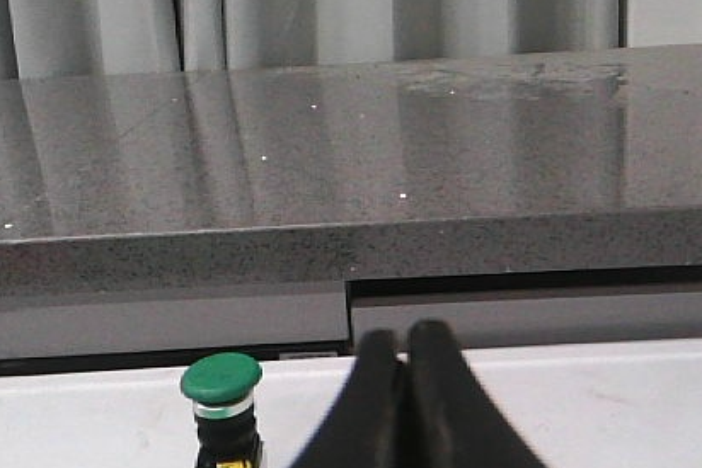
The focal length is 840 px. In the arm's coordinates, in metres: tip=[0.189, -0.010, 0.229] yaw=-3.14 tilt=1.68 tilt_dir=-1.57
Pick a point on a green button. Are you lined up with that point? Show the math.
Green button: at (224, 419)
Where the gripper would land if lowered straight down: below the picture
Offset right in the picture ≈ -0.098 m
Offset up in the picture ≈ 0.248 m
Picture right, in the arm's axes = (cos(yaw), sin(yaw)) = (cos(-3.14), sin(-3.14)) = (-1.000, -0.002)
Picture up, in the arm's axes = (-sin(yaw), cos(yaw)) = (0.002, -1.000)
Move = offset right * picture right + offset up * picture up = -0.098 * (-1.000, -0.002) + 0.248 * (0.002, -1.000) = (0.098, -0.248) m
Goal = tip + move = (0.189, -0.010) + (0.098, -0.248) = (0.287, -0.258) m
Distance to move = sqrt(0.098^2 + (-0.248)^2) = 0.267 m
Lined up (within 0.02 m)? 0.267 >= 0.02, so no
